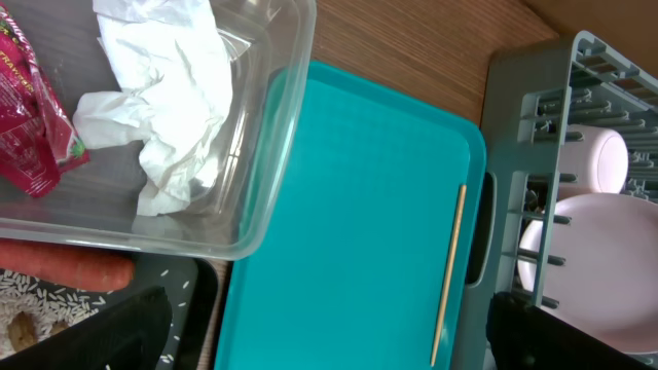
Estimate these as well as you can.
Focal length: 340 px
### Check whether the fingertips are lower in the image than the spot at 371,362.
no

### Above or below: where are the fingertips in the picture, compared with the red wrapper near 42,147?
below

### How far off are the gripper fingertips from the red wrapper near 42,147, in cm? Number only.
22.8

